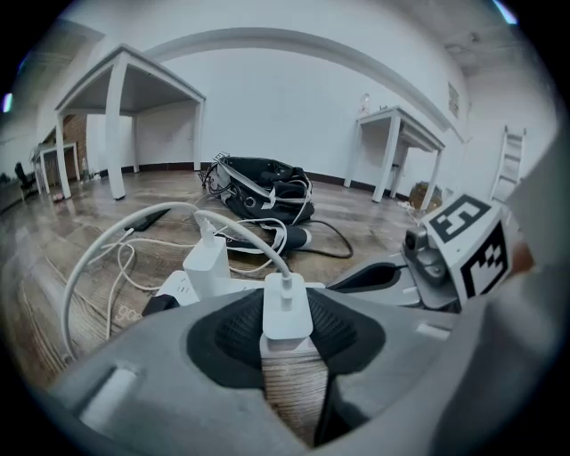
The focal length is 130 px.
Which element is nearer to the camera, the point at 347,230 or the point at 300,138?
the point at 347,230

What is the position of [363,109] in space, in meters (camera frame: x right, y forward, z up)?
(0.830, 1.024, 1.216)

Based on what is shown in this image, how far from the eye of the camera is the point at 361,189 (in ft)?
4.834

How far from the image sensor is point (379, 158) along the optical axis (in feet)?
4.256

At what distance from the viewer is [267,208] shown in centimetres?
34.5

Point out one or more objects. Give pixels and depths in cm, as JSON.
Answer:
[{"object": "white power strip", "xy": [183, 288], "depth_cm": 13.8}, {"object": "white charger", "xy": [287, 307], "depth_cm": 8.4}]

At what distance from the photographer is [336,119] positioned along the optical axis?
1106 millimetres

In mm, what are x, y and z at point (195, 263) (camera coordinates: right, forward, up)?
(-80, 105, -34)

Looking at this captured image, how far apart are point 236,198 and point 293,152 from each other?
1095 mm

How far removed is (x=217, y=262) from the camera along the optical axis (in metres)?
0.119

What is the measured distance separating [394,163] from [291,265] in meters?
1.947

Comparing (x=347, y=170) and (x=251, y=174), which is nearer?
(x=251, y=174)

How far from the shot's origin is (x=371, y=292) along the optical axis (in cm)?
11.2

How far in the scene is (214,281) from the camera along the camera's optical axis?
0.113 meters

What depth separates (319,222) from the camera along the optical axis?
410 mm

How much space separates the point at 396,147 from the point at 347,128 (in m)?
0.732

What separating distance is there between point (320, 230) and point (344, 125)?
138.6 centimetres

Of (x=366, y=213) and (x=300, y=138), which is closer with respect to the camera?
(x=366, y=213)
